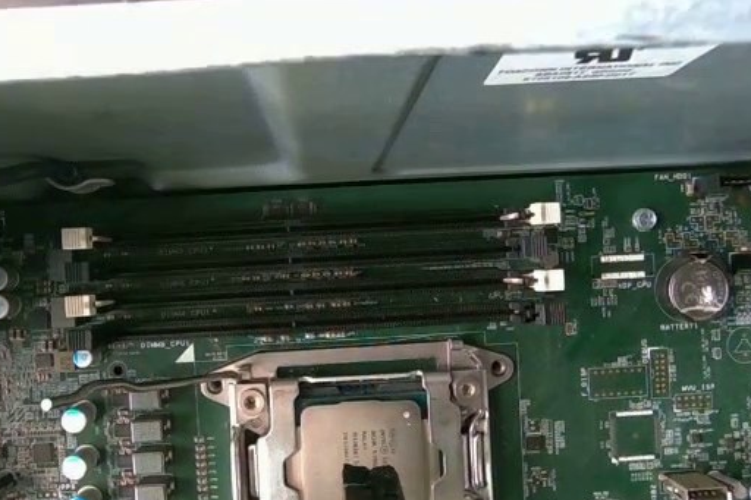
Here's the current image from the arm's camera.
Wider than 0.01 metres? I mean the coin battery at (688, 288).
Yes
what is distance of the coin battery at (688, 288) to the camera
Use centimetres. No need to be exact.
Its depth is about 19 centimetres.
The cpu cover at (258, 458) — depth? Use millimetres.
185 millimetres.
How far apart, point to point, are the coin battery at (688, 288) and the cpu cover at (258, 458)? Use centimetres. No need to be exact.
Approximately 15 centimetres.
